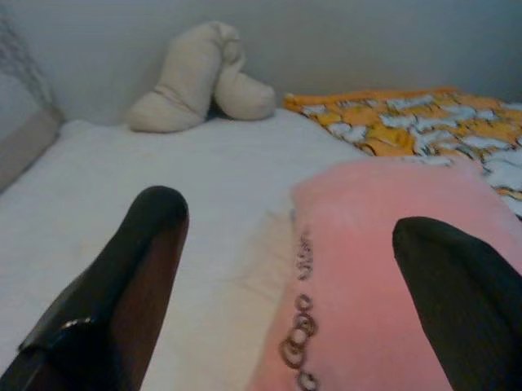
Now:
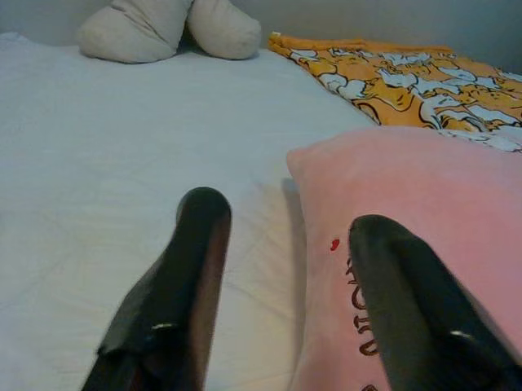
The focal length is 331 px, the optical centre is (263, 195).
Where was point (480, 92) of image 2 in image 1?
[478, 124]
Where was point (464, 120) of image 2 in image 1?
[456, 149]
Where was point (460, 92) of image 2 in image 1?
[458, 126]
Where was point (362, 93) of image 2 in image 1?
[364, 136]
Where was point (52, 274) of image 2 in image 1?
hidden
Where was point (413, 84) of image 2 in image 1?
[413, 123]
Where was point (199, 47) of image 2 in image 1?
[224, 114]
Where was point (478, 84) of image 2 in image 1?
[477, 117]
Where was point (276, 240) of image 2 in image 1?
[280, 254]
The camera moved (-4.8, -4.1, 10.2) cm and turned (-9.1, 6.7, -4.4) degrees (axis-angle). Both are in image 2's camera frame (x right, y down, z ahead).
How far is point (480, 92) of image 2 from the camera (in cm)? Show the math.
Match in image 1: (478, 124)
Lens distortion: small
Corrected for the turn = (478, 124) rotated by (9.1, -6.7, 4.4) degrees = (441, 89)
Disparity in x = 441 − 480 = -39 px
Pixels from centre = 441 − 263 = 178 px
Depth = (focal length × move right − pixels from centre × move ahead) / disparity = (331 × (-4.8) − 178 × 10.2) / (-39) = (-1588.8 − 1815.6) / (-39) = -3404.4 / (-39) = 87.3 cm
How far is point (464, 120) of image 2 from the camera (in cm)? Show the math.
Match in image 1: (456, 149)
Lens distortion: small
Corrected for the turn = (456, 149) rotated by (9.1, -6.7, 4.4) degrees = (417, 112)
Disparity in x = 417 − 464 = -47 px
Pixels from centre = 417 − 263 = 154 px
Depth = (focal length × move right − pixels from centre × move ahead) / disparity = (331 × (-4.8) − 154 × 10.2) / (-47) = (-1588.8 − 1570.8) / (-47) = -3159.6 / (-47) = 67.2 cm
